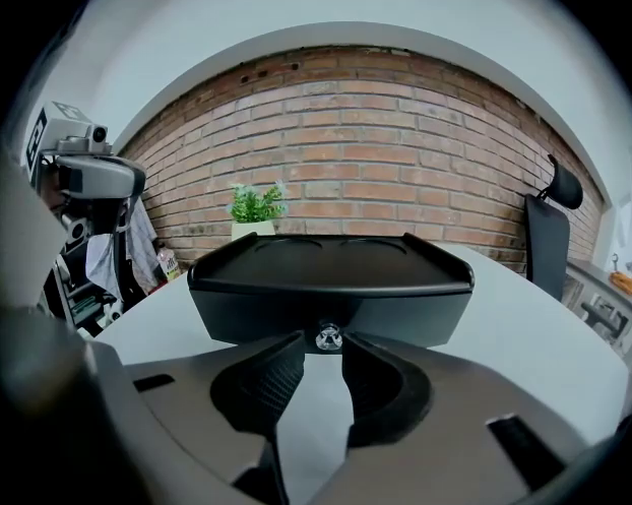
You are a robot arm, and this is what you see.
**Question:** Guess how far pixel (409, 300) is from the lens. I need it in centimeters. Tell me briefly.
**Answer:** It's 9.9 cm away.

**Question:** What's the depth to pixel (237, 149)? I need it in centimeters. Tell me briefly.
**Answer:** Depth: 47.4 cm.

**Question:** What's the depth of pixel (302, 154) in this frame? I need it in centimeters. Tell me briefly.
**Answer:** It's 45.3 cm away.

